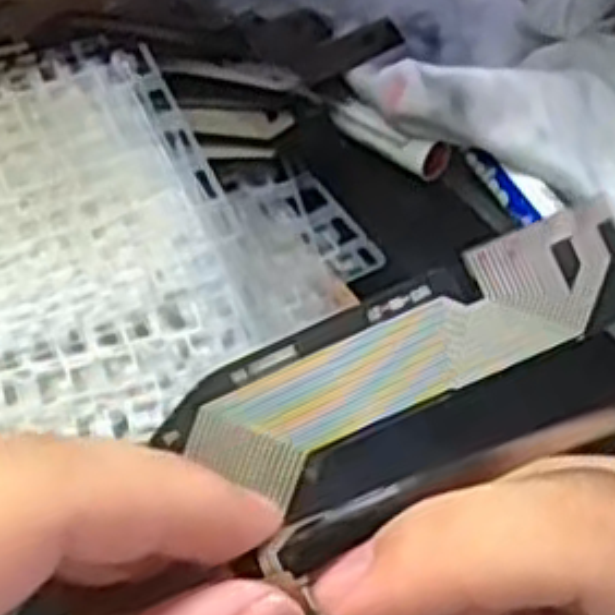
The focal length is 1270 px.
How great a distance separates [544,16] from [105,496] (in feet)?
1.215

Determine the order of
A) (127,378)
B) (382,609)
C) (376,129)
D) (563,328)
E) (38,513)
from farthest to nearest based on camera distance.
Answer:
(376,129), (127,378), (563,328), (382,609), (38,513)

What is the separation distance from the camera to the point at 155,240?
1.098ft

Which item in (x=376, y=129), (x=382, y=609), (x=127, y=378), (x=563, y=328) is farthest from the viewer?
(x=376, y=129)

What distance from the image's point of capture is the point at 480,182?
44.4 cm

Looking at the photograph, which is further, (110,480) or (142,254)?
(142,254)

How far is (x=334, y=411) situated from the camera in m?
0.217

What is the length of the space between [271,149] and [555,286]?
0.198 m

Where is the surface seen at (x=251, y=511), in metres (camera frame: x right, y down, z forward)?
(-0.008, 0.030, 0.186)

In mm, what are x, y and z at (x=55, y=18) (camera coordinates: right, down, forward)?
(-77, -89, 404)

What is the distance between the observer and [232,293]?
33.3 centimetres

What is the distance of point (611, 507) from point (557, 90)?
28.1 centimetres

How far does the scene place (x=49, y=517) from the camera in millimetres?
161

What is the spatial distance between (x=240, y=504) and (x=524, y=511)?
41 mm

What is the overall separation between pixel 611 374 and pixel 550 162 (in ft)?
0.254

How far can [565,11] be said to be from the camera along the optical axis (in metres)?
0.489

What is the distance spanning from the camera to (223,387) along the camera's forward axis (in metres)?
0.221

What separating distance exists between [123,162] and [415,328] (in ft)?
0.504

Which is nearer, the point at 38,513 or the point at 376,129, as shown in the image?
the point at 38,513

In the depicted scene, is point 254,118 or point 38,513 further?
point 254,118

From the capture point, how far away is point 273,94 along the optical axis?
40.9 cm

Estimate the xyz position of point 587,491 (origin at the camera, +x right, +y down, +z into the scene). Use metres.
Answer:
(0.040, 0.026, 0.177)

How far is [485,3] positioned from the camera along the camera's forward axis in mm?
478
